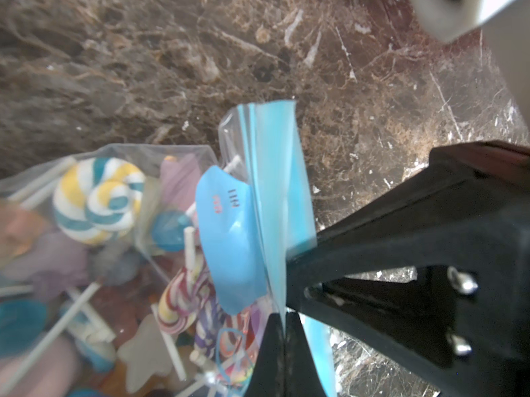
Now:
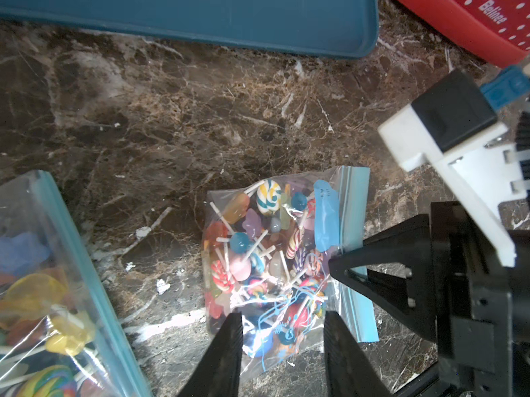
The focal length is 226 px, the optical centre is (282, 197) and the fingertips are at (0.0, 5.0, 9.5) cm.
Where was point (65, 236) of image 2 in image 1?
out of view
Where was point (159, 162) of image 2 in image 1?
[52, 96]
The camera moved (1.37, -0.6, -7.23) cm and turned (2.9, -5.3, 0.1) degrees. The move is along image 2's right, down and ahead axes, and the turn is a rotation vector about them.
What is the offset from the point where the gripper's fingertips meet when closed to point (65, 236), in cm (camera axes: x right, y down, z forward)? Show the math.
In image 1: out of view, so can't triangulate
Estimated depth ≈ 13.3 cm
Right of the camera ≈ -12.8 cm
Down from the camera ≈ 2.1 cm
Offset = (right, down, depth) − fingertips = (-12.8, 2.1, 13.3) − (0.0, 5.0, 9.5) = (-12.8, -2.9, 3.8) cm
Is that point where the fingertips would close? no
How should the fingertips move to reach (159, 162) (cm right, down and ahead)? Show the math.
In image 1: (52, 96)
Lens distortion: small
Corrected for the turn = (52, 96) rotated by (-2.9, 5.3, -0.1) degrees = (95, 117)
Disparity in x = 95 − 159 = -64 px
Pixels from centre = 95 − 282 = -187 px
Depth = (focal length × move right − pixels from centre × move ahead) ÷ disparity = (226 × 1.37 − (-187) × (-7.23)) ÷ (-64) = (309.62 − 1352.01) ÷ (-64) = -1042.39 ÷ (-64) = 16.3 cm
Right of the camera = (x − centre x) × depth ÷ focal length = (159 − 282) × 16.3 ÷ 226 = -8.9 cm
Down from the camera = (y − centre y) × depth ÷ focal length = (162 − 197) × 16.3 ÷ 226 = -2.5 cm
Offset = (right, down, depth) − fingertips = (-8.9, -2.5, 16.3) − (0.0, 5.0, 9.5) = (-8.9, -7.5, 6.8) cm
Is that point where the fingertips would close? no
